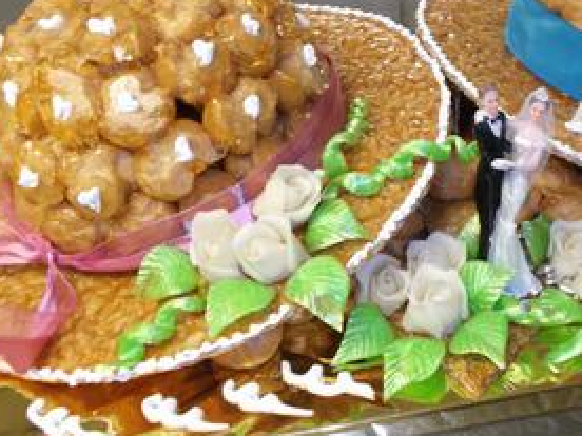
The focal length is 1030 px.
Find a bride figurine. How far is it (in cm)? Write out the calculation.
Position in the image: (517, 188)
Edge pixels: (507, 289), (534, 91)
Size in pixels = √((534 − 507)² + (289 − 91)²) = 200 px
True size ≈ 13.4 cm
Depth = focal length × true size ÷ size in pixels = 1030 × 13.4 ÷ 200 = 69.0 cm
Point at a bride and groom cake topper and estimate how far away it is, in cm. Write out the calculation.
Position in the image: (509, 177)
Edge pixels: (496, 89), (507, 289)
Size in pixels = √((507 − 496)² + (289 − 89)²) = 200 px
True size ≈ 13.5 cm
Depth = focal length × true size ÷ size in pixels = 1030 × 13.5 ÷ 200 = 69.5 cm
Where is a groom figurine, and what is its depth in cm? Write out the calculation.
Position in the image: (490, 152)
Edge pixels: (486, 258), (492, 87)
Size in pixels = √((492 − 486)² + (258 − 87)²) = 171 px
True size ≈ 11.5 cm
Depth = focal length × true size ÷ size in pixels = 1030 × 11.5 ÷ 171 = 69.3 cm
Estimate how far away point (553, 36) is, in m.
0.785
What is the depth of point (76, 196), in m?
0.649
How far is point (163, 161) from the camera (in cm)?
65.3
